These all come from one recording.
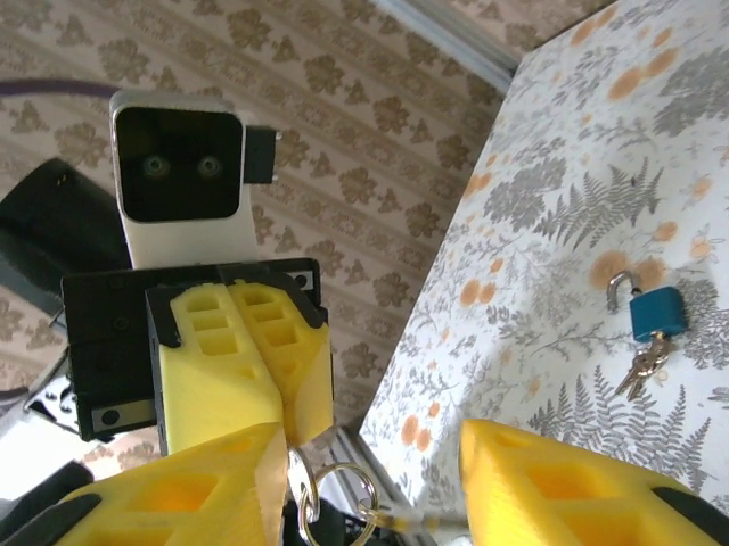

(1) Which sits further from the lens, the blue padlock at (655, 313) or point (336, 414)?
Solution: point (336, 414)
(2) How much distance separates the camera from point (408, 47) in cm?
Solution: 79
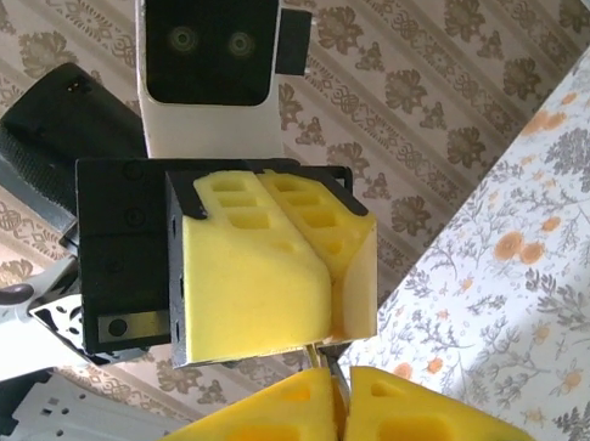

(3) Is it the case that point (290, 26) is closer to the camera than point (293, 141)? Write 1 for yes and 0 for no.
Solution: 1
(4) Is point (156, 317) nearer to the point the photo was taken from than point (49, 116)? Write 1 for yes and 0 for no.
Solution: 1
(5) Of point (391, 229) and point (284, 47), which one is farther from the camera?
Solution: point (391, 229)
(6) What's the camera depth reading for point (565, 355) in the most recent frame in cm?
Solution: 39
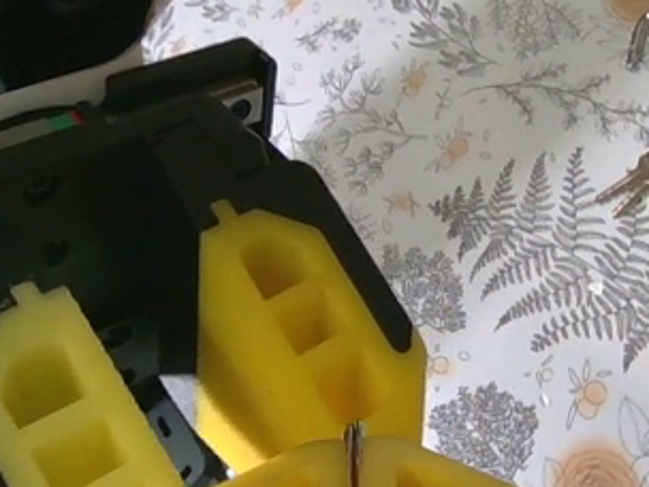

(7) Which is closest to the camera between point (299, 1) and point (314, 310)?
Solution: point (314, 310)
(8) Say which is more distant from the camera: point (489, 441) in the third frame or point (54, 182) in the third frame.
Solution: point (489, 441) in the third frame
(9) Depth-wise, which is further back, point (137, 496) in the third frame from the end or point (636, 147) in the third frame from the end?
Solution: point (636, 147) in the third frame from the end
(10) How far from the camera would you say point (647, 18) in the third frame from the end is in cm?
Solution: 51
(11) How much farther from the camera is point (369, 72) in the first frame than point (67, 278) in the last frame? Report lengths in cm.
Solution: 63
